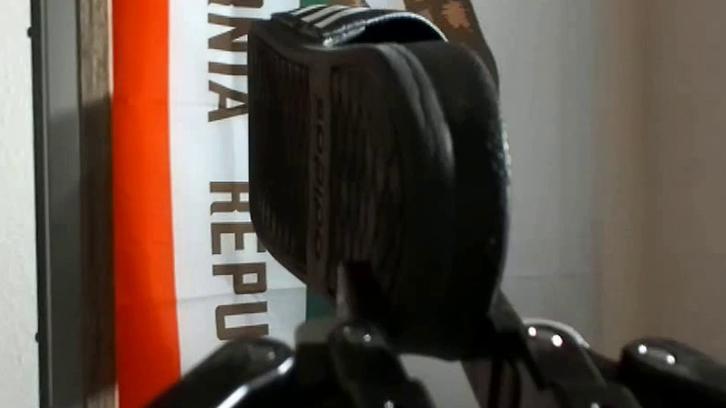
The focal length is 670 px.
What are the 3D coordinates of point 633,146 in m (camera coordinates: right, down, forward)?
(0.516, -0.109, 1.357)

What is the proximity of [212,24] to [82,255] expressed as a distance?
29.38 inches

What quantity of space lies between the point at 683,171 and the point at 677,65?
198 millimetres

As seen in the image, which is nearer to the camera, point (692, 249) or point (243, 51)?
point (243, 51)

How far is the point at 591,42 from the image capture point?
1.30 m

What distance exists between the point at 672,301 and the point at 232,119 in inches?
37.06

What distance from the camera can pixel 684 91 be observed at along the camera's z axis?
1313mm

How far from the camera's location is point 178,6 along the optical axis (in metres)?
0.91

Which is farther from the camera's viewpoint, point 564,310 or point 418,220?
point 564,310

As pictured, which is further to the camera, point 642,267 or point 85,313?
point 642,267

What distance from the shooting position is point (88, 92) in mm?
254

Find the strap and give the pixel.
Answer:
[330,21]

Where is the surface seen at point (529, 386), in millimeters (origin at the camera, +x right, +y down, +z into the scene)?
(28, 32, 117)

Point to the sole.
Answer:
[367, 178]

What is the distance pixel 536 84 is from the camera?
4.071 ft

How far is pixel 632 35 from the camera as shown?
135.0 centimetres

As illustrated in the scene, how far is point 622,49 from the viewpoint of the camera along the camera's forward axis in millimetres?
1340

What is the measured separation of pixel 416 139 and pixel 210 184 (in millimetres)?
815

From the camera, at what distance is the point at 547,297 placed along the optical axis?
122.8cm
